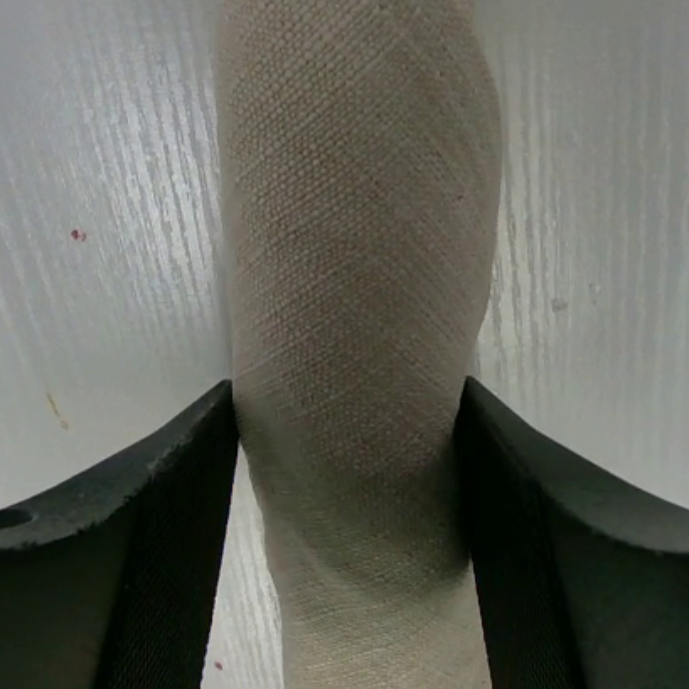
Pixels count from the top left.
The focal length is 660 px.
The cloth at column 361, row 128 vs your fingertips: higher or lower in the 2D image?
higher

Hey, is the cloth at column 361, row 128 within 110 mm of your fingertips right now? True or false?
true

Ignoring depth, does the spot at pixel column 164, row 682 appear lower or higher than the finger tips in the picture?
lower

